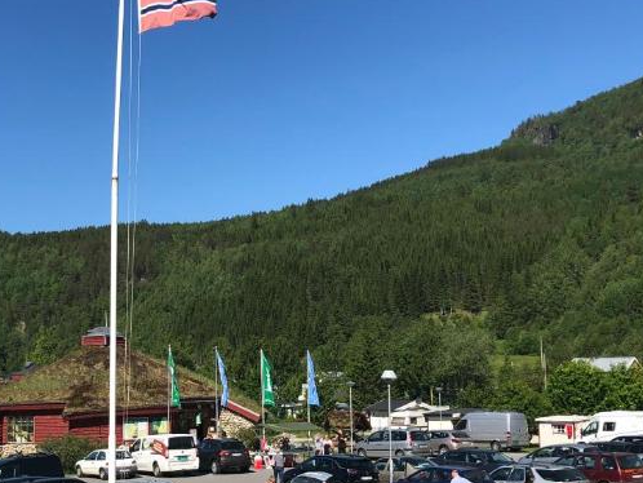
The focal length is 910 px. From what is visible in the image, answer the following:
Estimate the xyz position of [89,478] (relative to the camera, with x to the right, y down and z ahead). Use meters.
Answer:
(-10.79, 11.10, 41.01)

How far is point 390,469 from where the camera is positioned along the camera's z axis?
33626mm

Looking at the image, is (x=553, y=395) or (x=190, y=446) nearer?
(x=190, y=446)

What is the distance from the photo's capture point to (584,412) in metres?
78.8

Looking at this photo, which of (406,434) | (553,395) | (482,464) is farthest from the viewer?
(553,395)

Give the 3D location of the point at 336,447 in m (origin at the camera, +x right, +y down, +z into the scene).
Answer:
(0.83, 12.43, 54.79)

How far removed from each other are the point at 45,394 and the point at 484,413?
29209mm

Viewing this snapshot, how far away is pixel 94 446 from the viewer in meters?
47.4

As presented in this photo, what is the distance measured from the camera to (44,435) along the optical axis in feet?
159

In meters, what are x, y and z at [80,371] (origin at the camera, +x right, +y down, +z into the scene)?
(-14.75, 7.99, 54.08)

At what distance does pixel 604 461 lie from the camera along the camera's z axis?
32651 mm

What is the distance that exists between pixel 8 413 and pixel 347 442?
20649 mm

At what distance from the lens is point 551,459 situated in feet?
113

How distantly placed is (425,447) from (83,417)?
19928 mm

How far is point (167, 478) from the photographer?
41556 mm

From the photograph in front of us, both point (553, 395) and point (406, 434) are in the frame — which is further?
point (553, 395)

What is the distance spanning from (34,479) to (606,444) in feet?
95.7

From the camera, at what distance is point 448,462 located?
37.4 m

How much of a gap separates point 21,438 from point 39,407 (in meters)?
2.03

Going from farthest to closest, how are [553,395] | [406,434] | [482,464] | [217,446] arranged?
1. [553,395]
2. [406,434]
3. [217,446]
4. [482,464]

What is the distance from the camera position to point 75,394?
50.9 metres

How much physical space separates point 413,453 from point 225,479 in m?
13.5
